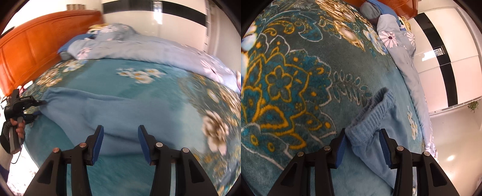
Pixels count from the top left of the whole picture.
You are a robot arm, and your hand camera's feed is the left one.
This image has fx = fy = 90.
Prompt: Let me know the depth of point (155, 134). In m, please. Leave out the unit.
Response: 0.190

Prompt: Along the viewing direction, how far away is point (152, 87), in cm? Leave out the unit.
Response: 32.2

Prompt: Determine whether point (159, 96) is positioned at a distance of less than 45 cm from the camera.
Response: Yes.

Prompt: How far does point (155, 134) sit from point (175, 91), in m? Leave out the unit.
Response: 0.198

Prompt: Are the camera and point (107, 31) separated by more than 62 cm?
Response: Yes.

